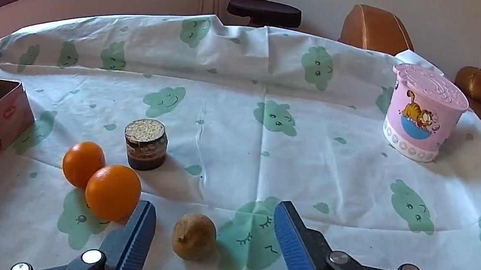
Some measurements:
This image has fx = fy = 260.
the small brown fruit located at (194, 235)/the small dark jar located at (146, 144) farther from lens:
small dark jar
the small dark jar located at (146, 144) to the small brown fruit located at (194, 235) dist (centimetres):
8.1
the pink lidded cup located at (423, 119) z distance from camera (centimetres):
19.9
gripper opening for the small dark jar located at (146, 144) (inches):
1.3
